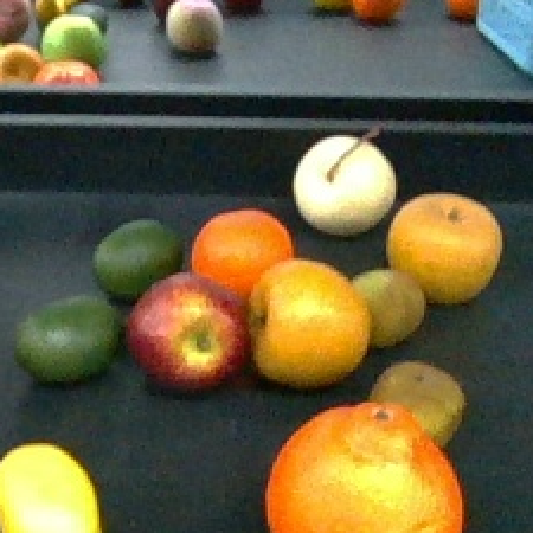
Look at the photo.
Suppose another picture is butted against this photo's right edge. Is the green fruit at pixel (x=72, y=337) nearer that shared border than the opposite edge?
no
Should a planner that only sees the left half of the picture be able to grasp the lemon at pixel (x=41, y=486)?
yes
Would turning the camera to the left make the lemon at pixel (x=41, y=486) drift toward the edge of the frame?
no
